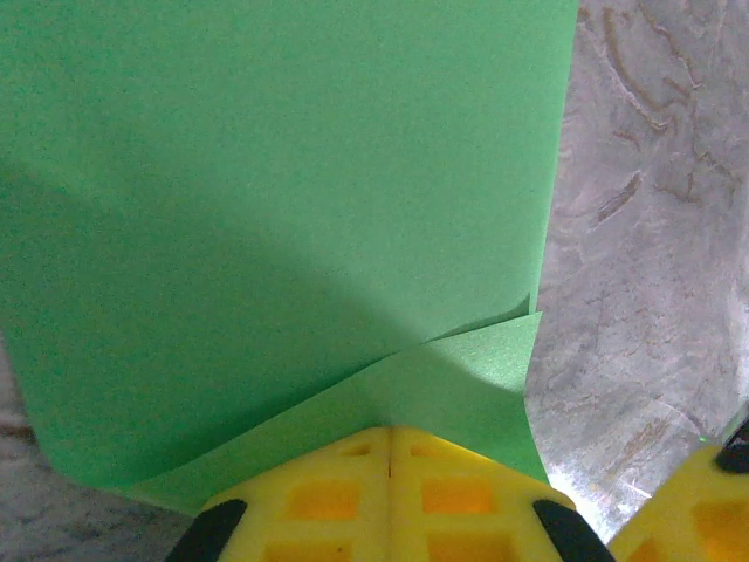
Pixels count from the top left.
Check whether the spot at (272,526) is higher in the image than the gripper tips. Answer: No.
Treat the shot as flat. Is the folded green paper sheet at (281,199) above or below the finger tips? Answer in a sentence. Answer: The folded green paper sheet at (281,199) appears above the finger tips in the shot.
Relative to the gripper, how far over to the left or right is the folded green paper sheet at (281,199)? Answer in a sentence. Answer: The off-center distance of the folded green paper sheet at (281,199) from the gripper centerline is 1.6 centimeters left.
